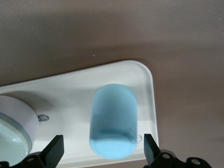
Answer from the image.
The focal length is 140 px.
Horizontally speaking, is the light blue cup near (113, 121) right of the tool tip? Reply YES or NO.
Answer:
YES.
